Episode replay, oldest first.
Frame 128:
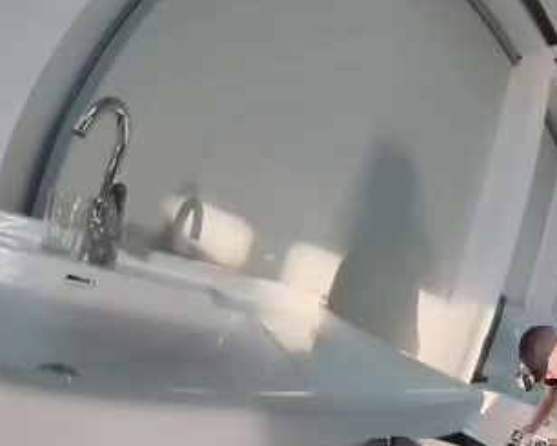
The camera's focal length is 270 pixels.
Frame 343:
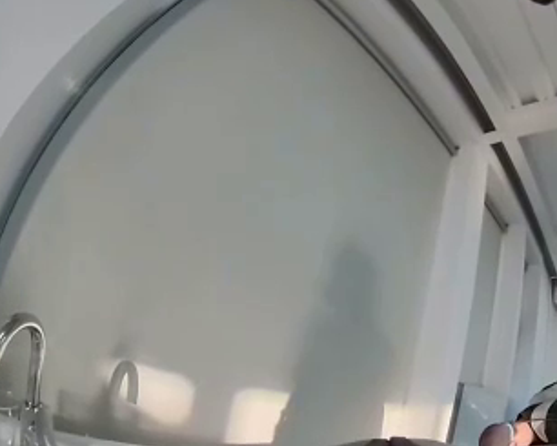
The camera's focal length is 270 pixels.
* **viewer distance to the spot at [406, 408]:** 92.5cm
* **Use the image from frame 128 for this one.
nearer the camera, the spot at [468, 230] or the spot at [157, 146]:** The spot at [157, 146]
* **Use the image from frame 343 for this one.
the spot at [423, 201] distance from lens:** 129.5cm
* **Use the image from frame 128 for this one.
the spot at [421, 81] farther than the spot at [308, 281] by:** 15.9cm
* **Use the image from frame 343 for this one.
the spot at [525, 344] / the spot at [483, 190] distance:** 162.2cm
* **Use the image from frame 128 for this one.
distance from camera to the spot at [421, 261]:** 101.4cm
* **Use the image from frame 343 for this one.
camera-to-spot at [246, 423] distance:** 67.9cm
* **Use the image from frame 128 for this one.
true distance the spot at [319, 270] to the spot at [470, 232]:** 80.1cm
